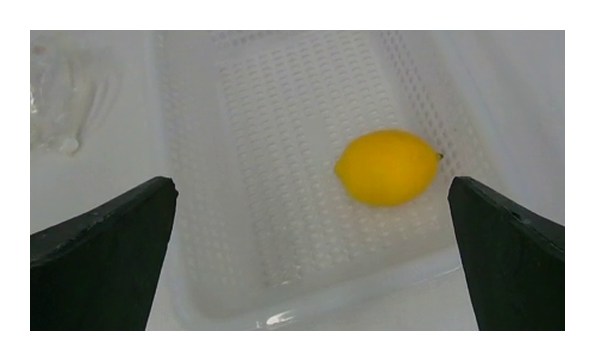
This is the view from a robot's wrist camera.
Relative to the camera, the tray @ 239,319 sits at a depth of 31.4 centimetres.
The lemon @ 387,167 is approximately 7.9 centimetres in width.
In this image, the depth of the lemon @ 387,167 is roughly 40.1 centimetres.
